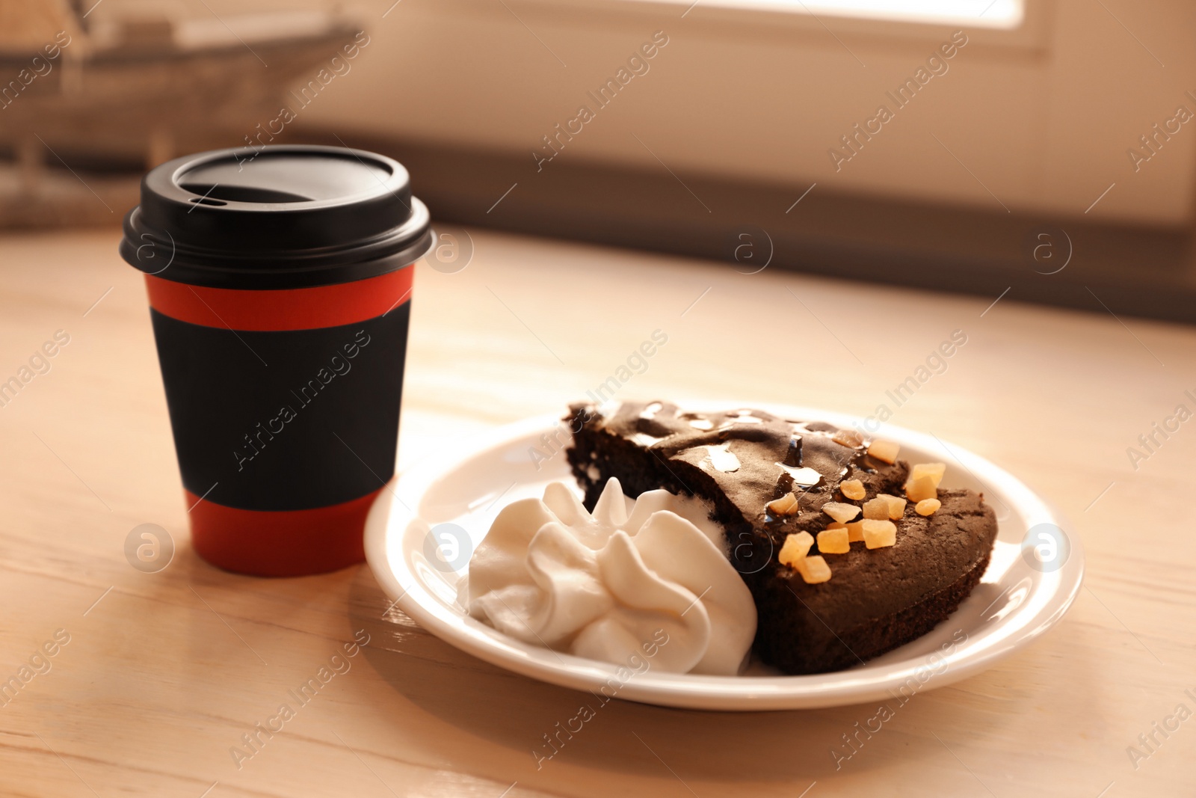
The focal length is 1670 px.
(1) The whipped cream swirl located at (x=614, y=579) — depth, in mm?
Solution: 436
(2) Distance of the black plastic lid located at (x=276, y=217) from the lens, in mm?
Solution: 452
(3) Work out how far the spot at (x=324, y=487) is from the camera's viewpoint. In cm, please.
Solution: 49.4
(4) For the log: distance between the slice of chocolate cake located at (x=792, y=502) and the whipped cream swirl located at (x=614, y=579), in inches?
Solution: 2.1
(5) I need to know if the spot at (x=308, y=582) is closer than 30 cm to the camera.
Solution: no
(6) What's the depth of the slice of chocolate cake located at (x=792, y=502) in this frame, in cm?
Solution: 45.2
